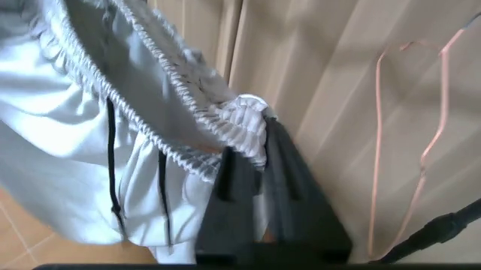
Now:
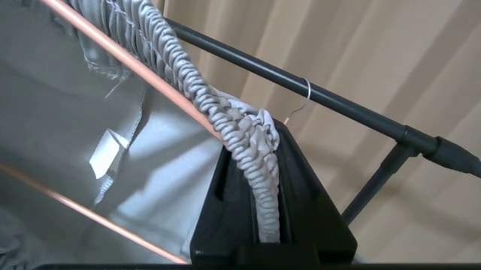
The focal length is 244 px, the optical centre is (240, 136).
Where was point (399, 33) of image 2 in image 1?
out of view
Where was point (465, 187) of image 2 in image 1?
out of view
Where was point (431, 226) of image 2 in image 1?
out of view
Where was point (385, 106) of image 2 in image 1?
out of view
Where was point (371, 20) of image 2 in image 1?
out of view
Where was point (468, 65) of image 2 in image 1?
out of view
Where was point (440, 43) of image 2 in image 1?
out of view
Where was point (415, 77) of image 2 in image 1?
out of view
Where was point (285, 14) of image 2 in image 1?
out of view
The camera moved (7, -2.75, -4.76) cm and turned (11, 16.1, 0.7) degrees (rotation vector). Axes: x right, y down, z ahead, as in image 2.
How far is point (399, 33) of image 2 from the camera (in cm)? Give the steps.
In image 1: out of view, so can't triangulate
Depth ≈ 44.2 cm
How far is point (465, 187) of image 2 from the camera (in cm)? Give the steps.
In image 1: out of view, so can't triangulate
Depth ≈ 57.4 cm
